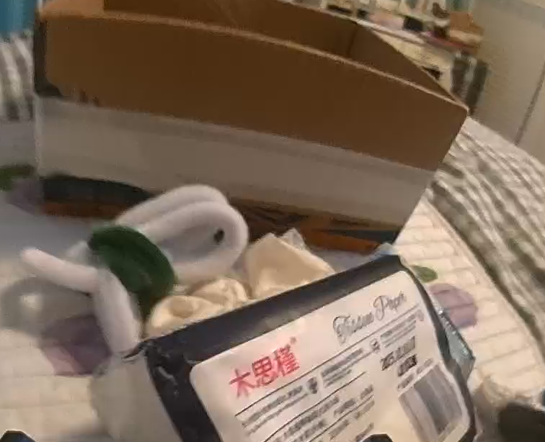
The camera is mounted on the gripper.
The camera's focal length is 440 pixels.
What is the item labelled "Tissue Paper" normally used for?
It is normally used for wiping hands, faces or small spills.

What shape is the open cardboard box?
The cardboard box is rectangular.

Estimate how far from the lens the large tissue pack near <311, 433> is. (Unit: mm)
The depth is 93 mm.

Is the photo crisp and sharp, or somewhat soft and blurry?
Somewhat soft and blurry

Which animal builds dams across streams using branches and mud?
The beaver

